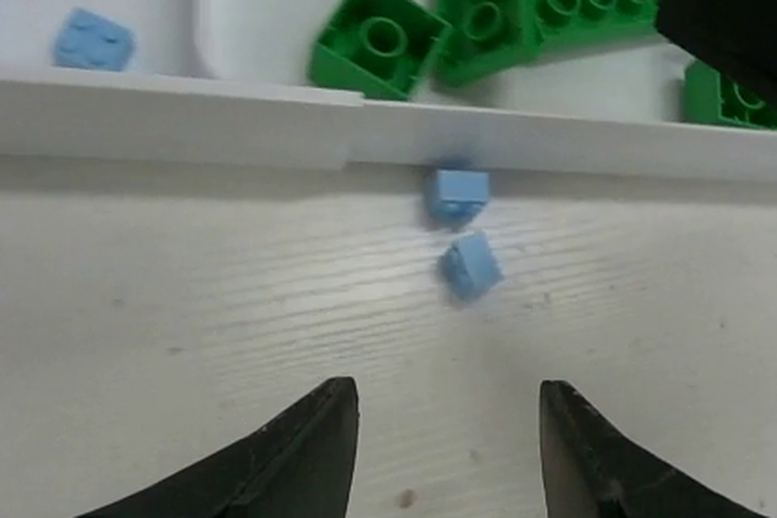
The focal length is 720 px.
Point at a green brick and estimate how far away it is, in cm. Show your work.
Pixel: (381, 41)
Edges: (328, 20), (424, 78)
Size in pixels = sqrt((424 - 328)^2 + (78 - 20)^2) = 112 px
True size ≈ 3.2 cm
Depth = focal length * true size / size in pixels = 720 * 3.2 / 112 = 20.6 cm
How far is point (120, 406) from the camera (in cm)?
19.3
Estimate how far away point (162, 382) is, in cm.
19.8
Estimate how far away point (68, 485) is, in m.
0.186
